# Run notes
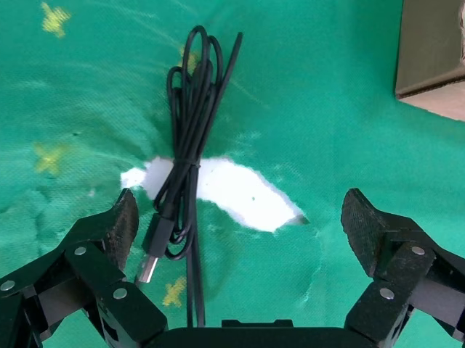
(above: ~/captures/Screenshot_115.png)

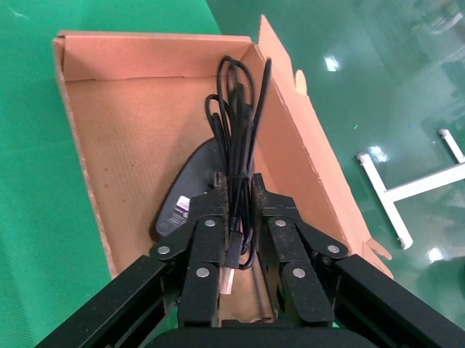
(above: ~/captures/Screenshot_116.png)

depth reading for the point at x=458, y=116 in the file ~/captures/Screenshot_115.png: 9.6 inches.
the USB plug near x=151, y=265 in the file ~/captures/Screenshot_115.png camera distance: 6.5 inches.
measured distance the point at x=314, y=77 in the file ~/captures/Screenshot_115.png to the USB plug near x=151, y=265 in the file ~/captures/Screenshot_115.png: 6.1 inches.
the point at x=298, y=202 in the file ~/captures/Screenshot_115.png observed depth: 8.0 inches.
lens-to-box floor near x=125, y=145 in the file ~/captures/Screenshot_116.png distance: 10.6 inches.
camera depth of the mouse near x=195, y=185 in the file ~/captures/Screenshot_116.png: 10.6 inches.
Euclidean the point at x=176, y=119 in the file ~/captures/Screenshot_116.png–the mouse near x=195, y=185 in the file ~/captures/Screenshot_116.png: 2.9 inches.
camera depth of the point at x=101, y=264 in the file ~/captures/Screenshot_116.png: 8.9 inches.
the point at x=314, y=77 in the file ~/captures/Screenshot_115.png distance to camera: 8.3 inches.
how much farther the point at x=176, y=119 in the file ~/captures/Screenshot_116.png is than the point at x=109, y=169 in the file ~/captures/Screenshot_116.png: 1.9 inches.
